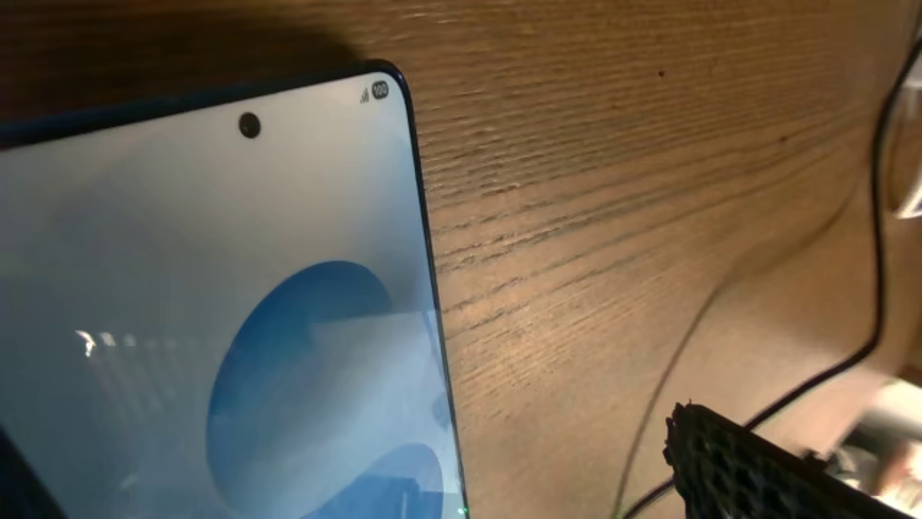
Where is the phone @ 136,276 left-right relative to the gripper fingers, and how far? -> Left 4.7 cm.
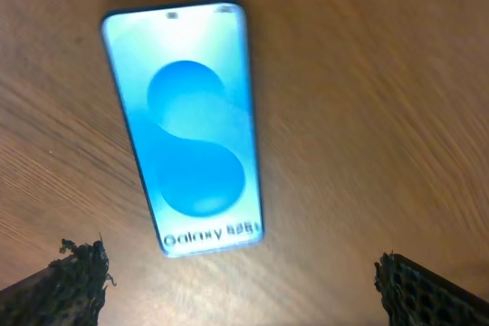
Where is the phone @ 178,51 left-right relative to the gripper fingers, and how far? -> Left 3.6 cm.
